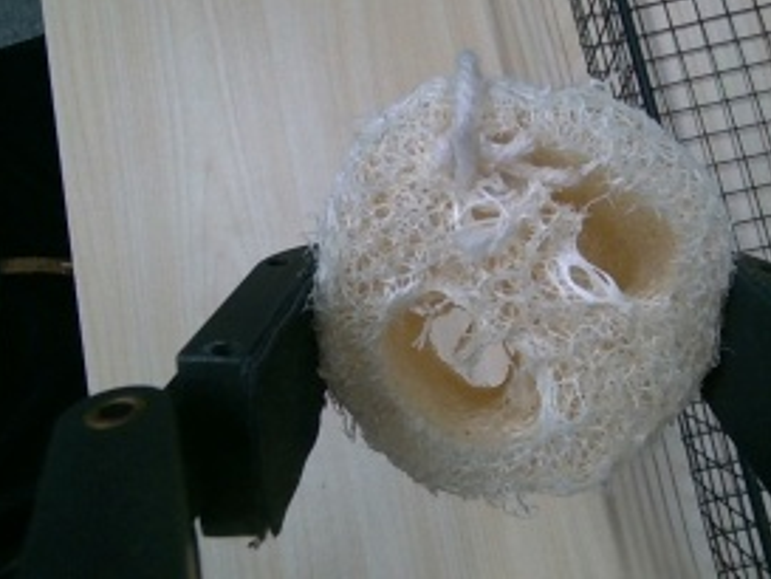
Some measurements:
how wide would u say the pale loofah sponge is 5.5 cm
